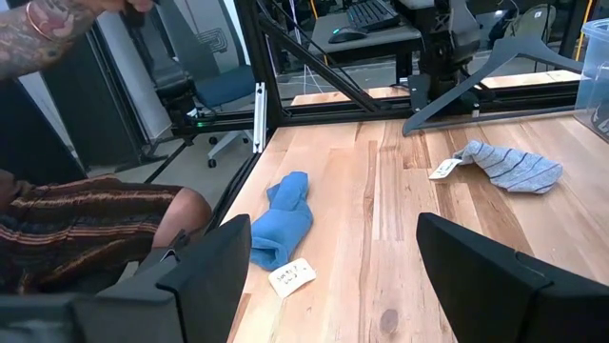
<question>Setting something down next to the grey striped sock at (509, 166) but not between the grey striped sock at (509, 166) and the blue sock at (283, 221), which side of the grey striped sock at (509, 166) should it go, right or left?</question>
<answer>right</answer>
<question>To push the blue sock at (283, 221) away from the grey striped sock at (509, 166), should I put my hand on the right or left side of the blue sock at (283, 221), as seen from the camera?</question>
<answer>right</answer>
